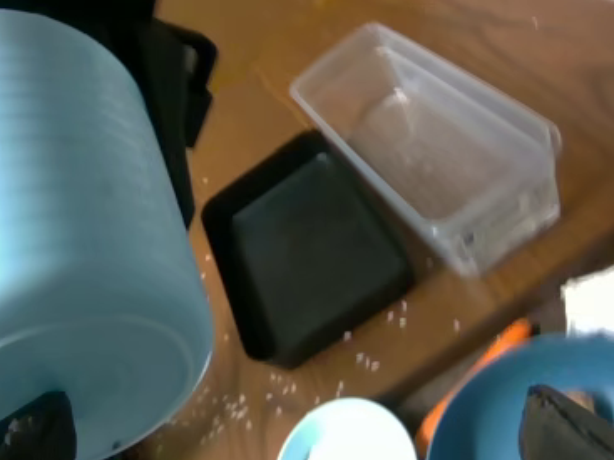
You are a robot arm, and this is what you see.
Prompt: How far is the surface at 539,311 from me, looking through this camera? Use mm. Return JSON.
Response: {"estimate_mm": 452}

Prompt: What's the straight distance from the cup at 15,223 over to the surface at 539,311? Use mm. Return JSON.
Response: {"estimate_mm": 441}

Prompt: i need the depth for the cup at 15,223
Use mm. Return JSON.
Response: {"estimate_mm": 88}

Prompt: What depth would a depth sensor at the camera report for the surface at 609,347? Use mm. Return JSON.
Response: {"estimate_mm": 368}

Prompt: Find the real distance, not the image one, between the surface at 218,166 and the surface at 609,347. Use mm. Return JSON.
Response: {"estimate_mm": 586}

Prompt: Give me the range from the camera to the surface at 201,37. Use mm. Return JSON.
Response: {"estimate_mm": 219}

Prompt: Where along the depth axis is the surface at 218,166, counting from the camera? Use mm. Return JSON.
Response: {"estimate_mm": 815}

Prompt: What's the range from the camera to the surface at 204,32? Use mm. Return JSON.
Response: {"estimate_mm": 933}

